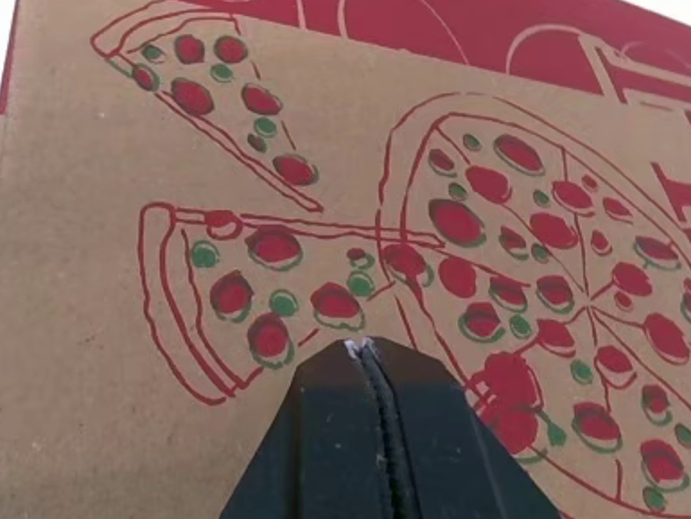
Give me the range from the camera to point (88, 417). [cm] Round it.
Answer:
9 cm
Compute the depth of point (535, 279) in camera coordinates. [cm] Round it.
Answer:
13 cm
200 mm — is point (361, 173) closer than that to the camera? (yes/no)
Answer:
yes
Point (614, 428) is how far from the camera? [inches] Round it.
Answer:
5 in
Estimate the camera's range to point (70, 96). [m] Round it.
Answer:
0.11 m
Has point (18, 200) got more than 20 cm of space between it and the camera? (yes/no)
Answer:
no
